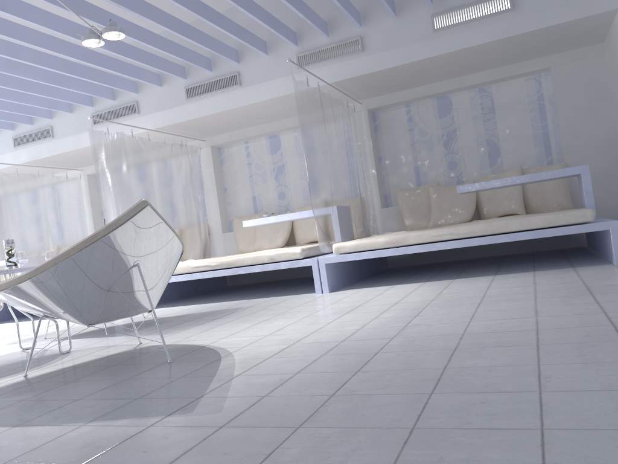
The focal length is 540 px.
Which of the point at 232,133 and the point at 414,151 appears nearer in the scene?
the point at 414,151

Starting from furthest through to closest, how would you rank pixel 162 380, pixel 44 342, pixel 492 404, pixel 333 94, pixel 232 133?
pixel 232 133 > pixel 333 94 > pixel 44 342 > pixel 162 380 > pixel 492 404

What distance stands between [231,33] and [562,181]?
3.60 m

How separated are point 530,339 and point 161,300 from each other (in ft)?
15.2

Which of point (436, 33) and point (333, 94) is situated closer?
point (436, 33)

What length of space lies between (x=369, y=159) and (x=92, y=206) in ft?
14.2

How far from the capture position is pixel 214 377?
203 cm

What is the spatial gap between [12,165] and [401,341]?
6.53 meters

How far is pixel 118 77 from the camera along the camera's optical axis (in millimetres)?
6082

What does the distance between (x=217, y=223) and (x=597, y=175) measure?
4528 mm

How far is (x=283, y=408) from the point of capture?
1523mm

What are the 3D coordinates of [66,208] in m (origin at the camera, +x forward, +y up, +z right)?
(7.67, 0.33, -3.48)

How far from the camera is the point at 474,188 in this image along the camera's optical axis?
186 inches

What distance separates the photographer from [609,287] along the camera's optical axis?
2.77 meters

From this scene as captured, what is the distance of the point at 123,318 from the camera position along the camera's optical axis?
2.65 meters

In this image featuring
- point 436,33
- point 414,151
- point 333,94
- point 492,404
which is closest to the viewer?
point 492,404

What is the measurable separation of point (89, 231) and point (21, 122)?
1861 millimetres

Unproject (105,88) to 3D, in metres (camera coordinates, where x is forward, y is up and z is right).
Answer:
(6.36, 1.70, -2.42)

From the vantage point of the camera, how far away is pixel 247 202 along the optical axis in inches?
284

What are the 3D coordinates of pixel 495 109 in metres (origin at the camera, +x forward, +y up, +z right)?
(5.96, 1.36, 2.08)

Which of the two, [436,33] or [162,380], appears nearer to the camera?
[162,380]

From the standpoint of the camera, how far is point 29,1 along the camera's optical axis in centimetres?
510

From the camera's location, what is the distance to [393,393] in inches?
60.0
